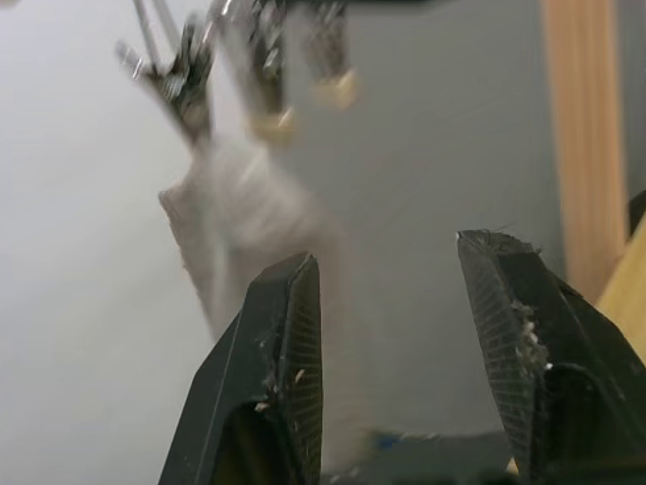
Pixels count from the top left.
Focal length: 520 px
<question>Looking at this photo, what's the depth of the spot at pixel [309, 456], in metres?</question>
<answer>0.078 metres.</answer>
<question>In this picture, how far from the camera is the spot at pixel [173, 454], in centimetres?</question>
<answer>6.4 centimetres.</answer>
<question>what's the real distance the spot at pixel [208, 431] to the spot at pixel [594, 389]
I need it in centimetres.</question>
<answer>4.8 centimetres.</answer>
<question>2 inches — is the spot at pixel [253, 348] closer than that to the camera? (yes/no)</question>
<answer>No.</answer>
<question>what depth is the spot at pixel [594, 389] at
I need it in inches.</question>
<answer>2.5 inches.</answer>
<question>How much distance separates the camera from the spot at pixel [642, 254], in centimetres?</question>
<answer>43.2 centimetres.</answer>
